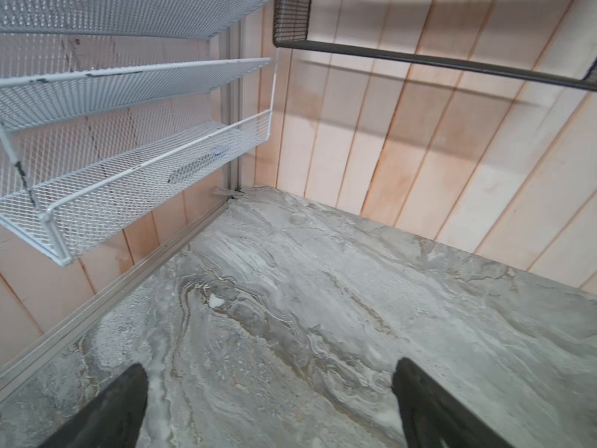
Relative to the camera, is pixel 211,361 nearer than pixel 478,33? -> Yes
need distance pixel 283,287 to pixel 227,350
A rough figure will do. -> 11 centimetres
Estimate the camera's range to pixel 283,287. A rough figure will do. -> 35 centimetres
